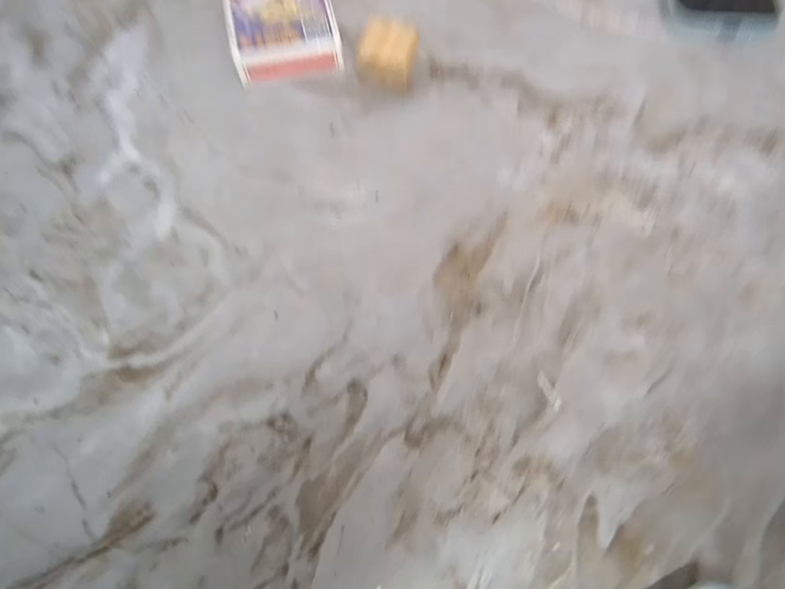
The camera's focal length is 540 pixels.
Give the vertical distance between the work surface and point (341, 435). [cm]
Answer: It's 0.0 cm up.
